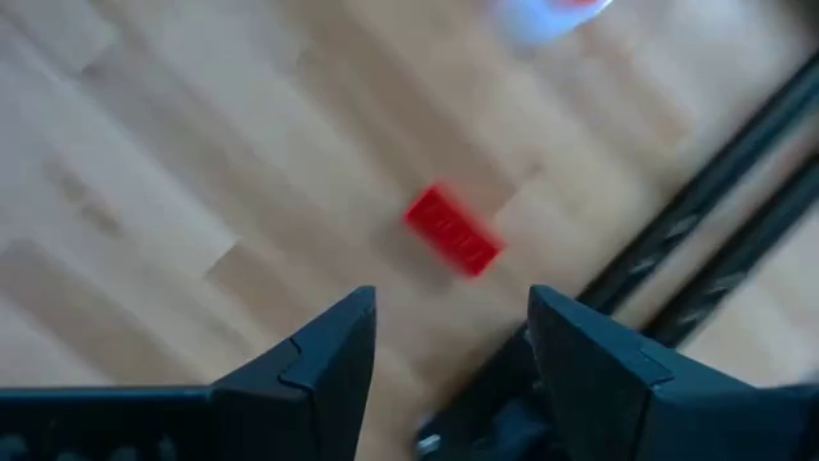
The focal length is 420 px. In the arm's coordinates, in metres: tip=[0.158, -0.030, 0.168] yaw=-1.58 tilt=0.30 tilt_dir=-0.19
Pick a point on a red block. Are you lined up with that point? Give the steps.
Red block: pixel (451, 231)
Where the gripper would land: (418, 242)
Gap right in the image ≈ 0.020 m
Gap up in the image ≈ 0.009 m
Image right, in the arm's axes = (cos(yaw), sin(yaw)) = (cos(-1.58), sin(-1.58)) = (-0.009, -1.000)
Image up, in the arm's axes = (-sin(yaw), cos(yaw)) = (1.000, -0.009)
Move = gap right · image right + gap up · image up = 0.020 · (-0.009, -1.000) + 0.009 · (1.000, -0.009) = (0.009, -0.020) m
New position = tip + move = (0.158, -0.030) + (0.009, -0.020) = (0.167, -0.050) m
Distance to move = √(0.009² + (-0.020)²) = 0.022 m
Lined up (within 0.02 m)? 0.022 ≥ 0.02, so no
